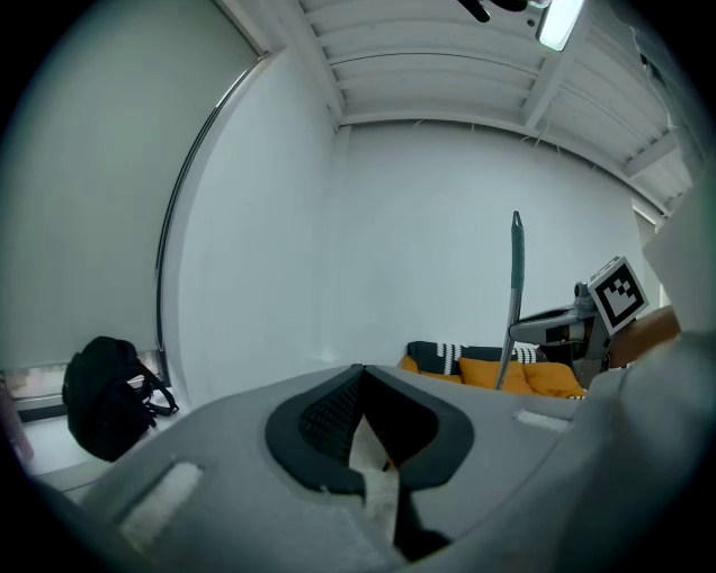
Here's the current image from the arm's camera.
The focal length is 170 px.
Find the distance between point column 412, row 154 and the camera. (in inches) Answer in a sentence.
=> The z-distance from the camera to point column 412, row 154 is 49.9 in.
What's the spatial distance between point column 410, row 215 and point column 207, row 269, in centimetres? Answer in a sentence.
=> The vector from point column 410, row 215 to point column 207, row 269 has a length of 134.1 cm.
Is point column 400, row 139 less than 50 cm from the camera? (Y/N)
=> N.
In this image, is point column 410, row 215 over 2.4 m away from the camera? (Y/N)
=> N.
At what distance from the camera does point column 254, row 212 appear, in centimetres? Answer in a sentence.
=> The range from the camera to point column 254, row 212 is 74.9 cm.
